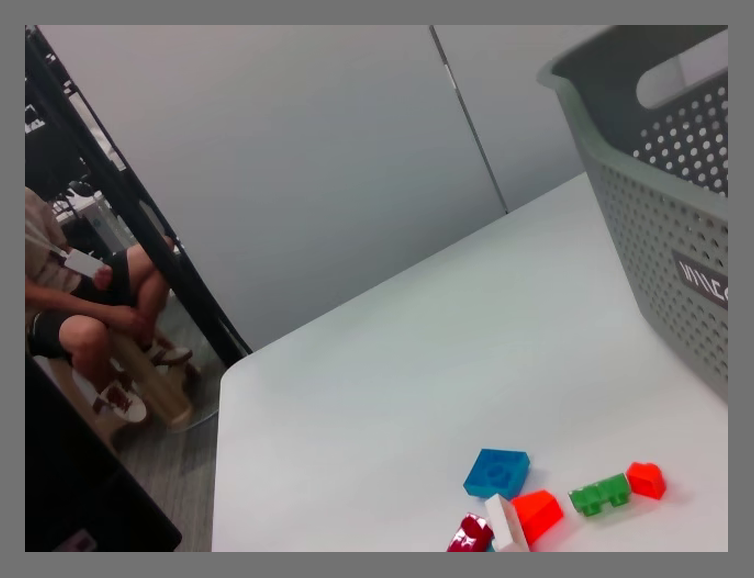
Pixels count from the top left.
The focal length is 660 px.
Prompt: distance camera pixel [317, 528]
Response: 17.6 in

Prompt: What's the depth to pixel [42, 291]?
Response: 79.6 in

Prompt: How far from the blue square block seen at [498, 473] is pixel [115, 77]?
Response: 23.4 in

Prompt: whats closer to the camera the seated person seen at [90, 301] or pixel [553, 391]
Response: Pixel [553, 391]

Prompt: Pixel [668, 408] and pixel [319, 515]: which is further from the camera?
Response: Pixel [319, 515]

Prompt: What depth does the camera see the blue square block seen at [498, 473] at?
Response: 15.7 in

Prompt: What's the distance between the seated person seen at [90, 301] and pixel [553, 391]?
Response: 77.1 in

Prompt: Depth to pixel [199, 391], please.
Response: 94.2 in

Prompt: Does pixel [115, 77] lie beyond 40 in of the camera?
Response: Nope

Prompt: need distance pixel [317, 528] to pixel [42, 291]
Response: 73.4 in

